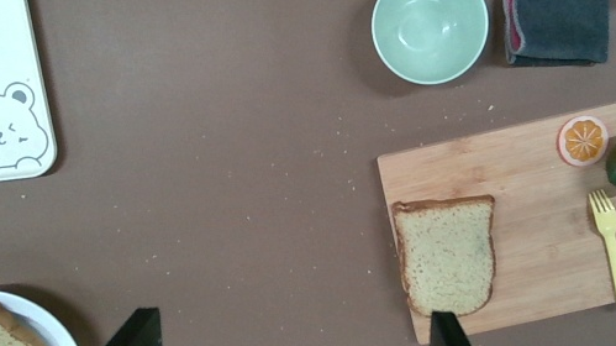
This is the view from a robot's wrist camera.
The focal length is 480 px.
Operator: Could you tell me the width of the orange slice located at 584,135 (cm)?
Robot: Around 5.6 centimetres
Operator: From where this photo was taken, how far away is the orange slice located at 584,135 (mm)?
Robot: Around 540 millimetres
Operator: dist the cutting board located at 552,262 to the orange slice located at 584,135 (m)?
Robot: Around 0.155 metres
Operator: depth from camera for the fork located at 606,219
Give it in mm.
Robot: Around 546 millimetres
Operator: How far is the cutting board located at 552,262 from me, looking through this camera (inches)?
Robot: Around 22.3 inches
